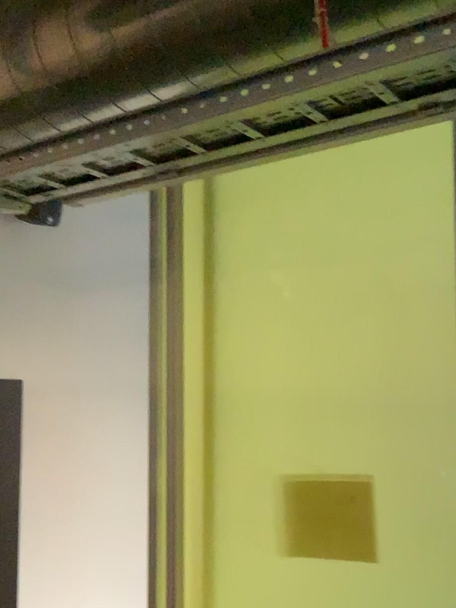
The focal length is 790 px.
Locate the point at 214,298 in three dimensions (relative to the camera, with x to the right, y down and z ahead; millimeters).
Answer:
(-40, -16, 2427)

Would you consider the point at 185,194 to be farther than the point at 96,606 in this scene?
No

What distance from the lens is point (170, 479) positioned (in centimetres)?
243

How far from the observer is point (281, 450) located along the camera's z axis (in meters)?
2.22

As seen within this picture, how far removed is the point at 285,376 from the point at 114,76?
3.05 feet

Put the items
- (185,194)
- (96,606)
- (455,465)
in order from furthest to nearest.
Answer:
1. (96,606)
2. (185,194)
3. (455,465)

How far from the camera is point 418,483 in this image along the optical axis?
6.49ft

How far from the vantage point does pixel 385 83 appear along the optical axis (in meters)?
1.46

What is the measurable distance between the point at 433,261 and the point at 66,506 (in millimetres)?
2257

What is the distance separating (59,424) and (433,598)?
2.14m

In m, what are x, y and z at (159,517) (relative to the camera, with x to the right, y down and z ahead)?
(-0.21, 0.67, 2.43)

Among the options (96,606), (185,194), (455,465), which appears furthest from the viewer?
(96,606)

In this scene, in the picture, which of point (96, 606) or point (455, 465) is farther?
point (96, 606)

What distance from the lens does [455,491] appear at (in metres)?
1.90

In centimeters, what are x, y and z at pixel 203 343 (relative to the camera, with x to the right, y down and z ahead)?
(-7, 12, 243)

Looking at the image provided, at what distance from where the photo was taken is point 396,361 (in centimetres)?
206

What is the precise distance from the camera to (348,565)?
2.07 metres

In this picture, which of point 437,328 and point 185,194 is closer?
point 437,328

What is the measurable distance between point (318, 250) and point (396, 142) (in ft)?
1.17

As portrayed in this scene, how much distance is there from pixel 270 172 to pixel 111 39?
665 millimetres

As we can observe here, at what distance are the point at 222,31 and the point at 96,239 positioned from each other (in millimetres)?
2124

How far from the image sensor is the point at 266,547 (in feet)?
7.28

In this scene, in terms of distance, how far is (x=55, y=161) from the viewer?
6.13 feet
